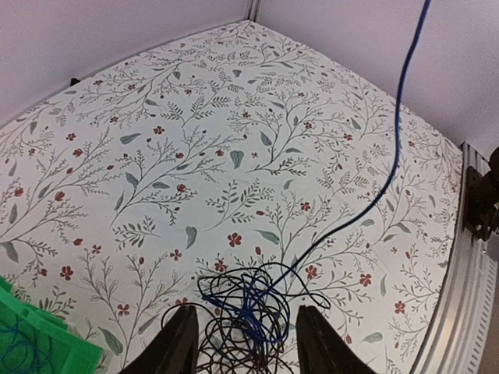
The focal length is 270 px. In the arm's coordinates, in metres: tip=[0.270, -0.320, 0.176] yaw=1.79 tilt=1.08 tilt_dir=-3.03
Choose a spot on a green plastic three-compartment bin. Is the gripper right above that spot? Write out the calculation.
Green plastic three-compartment bin: at (45, 352)
Spot straight below the gripper: (215, 337)
Offset right in the picture ≈ -0.178 m
Offset up in the picture ≈ -0.048 m
Picture right, in the arm's axes = (cos(yaw), sin(yaw)) = (cos(1.79), sin(1.79)) = (-0.217, 0.976)
Picture up, in the arm's axes = (-sin(yaw), cos(yaw)) = (-0.976, -0.217)
Move = offset right × picture right + offset up × picture up = -0.178 × (-0.217, 0.976) + (-0.048) × (-0.976, -0.217) = (0.085, -0.163) m
Target = tip + move = (0.270, -0.320) + (0.085, -0.163) = (0.355, -0.483) m
Length of the move = √(0.085² + (-0.163)²) = 0.184 m
Lined up (within 0.02 m)? 0.184 ≥ 0.02, so no
